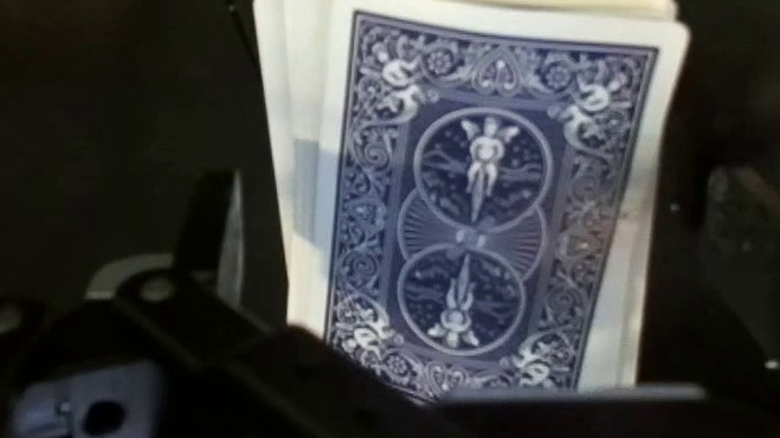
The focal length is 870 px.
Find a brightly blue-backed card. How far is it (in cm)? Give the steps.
Location: (496, 104)
Edge pixels: (317, 178), (644, 224)
Size in pixels = sqrt((644 - 317)^2 + (224 - 178)^2) = 330 px
Physical size ≈ 6.6 cm
Depth = focal length * physical size / size in pixels = 870 * 6.6 / 330 = 17.4 cm
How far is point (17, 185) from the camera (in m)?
0.200
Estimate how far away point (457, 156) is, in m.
0.173
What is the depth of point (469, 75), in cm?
16.7
